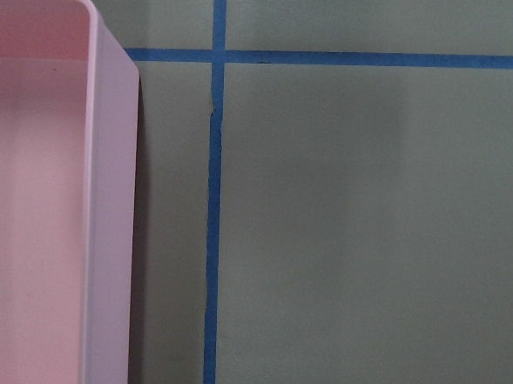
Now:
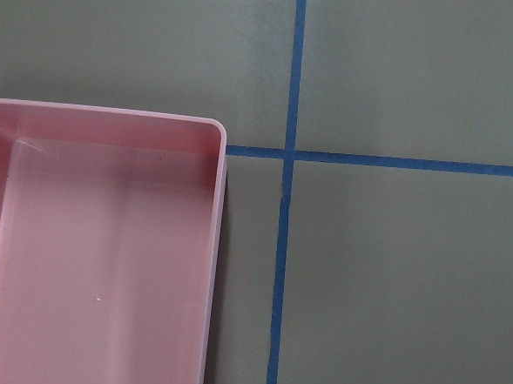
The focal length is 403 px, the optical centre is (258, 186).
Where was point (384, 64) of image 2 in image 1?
out of view
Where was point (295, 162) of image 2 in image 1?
[227, 65]
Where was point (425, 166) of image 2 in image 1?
[393, 62]
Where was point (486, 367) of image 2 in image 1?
[468, 305]
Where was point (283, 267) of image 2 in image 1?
[217, 199]
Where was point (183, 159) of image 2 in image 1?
[82, 70]
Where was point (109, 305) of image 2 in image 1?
[8, 255]
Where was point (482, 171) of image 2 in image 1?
[466, 64]
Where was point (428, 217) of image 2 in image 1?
[397, 127]
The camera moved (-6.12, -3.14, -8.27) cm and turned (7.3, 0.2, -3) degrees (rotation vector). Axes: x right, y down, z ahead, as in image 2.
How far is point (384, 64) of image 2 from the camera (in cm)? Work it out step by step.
Same point in image 1: out of view, so can't triangulate
Depth ≈ 42.8 cm
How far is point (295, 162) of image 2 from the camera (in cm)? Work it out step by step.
Same point in image 1: (227, 65)
Lens distortion: small
Without the rotation = (227, 65) rotated by (-7.3, -0.2, 3) degrees = (231, 118)
Parallax in x = 231 − 295 = -64 px
Pixels from centre = 231 − 258 = -27 px
Depth = (focal length × move right − pixels from centre × move ahead) / parallax = (403 × (-6.12) − (-27) × (-8.27)) / (-64) = (-2466.36 − 223.29) / (-64) = -2689.65 / (-64) = 42.0 cm
